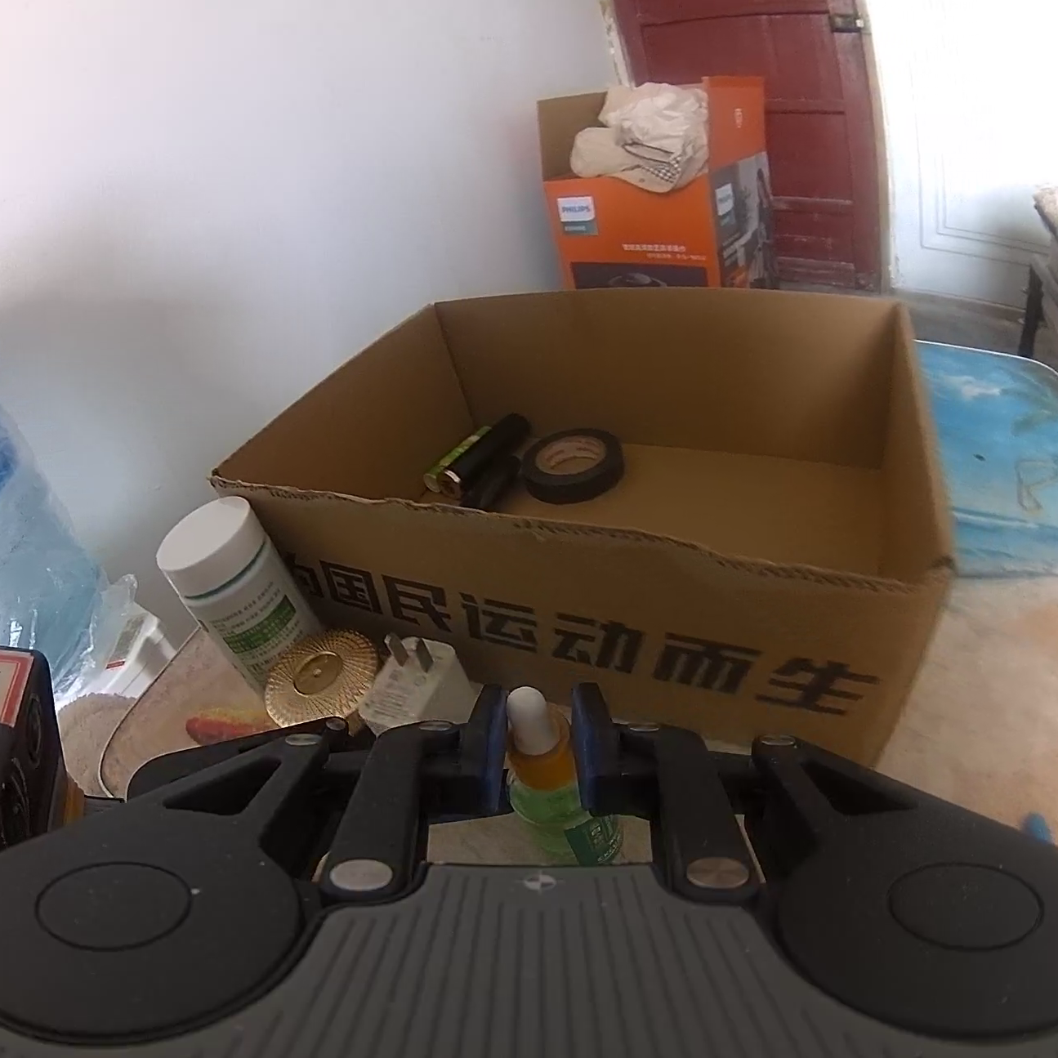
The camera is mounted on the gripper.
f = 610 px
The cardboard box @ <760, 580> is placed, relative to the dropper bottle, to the right in this shot.
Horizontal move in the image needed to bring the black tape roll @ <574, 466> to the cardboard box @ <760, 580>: right.
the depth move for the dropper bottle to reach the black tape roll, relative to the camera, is farther
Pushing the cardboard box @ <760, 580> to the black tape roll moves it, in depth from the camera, farther
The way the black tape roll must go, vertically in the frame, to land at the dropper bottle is down.
